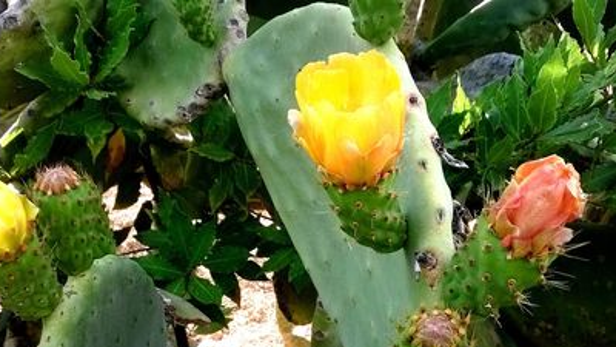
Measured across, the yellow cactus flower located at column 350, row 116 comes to 70mm.
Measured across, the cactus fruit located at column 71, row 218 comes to 40mm.
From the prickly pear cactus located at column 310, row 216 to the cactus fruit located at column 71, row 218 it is 162mm.
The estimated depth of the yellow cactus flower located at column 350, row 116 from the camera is 923mm.
